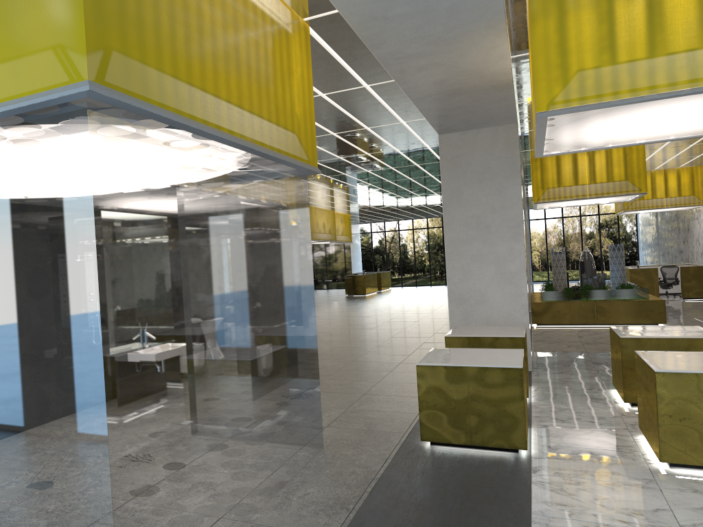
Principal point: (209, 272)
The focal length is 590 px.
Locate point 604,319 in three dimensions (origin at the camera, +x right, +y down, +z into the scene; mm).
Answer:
(12710, 1513, 18845)

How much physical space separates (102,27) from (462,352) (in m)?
7.05

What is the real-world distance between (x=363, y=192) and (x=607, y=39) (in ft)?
74.3

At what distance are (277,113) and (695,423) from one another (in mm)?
5850

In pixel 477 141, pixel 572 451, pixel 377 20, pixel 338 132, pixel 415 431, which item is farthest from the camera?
pixel 338 132

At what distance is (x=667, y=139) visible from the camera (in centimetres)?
874

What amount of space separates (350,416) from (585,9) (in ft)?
21.5

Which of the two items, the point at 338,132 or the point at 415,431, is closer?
the point at 415,431

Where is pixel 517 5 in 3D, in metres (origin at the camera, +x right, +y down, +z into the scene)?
(4.14, -3.58, 7.84)

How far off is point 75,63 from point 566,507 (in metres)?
6.19

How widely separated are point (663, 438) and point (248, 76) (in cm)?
623

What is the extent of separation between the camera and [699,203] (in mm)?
25801

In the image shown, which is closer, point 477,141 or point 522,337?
point 522,337

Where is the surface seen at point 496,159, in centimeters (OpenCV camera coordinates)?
(630, -248, 1284)

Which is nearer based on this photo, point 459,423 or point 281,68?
point 281,68

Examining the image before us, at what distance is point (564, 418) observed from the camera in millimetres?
8977

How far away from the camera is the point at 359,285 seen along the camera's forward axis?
140 feet

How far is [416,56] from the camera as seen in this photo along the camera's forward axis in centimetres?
806

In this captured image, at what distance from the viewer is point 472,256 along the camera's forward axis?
1313 centimetres

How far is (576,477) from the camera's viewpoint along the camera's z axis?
21.8 feet

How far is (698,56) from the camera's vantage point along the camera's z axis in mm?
5962

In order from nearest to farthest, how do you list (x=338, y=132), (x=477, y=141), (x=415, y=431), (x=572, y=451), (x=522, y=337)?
1. (x=572, y=451)
2. (x=415, y=431)
3. (x=522, y=337)
4. (x=477, y=141)
5. (x=338, y=132)

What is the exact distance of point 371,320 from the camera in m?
25.2
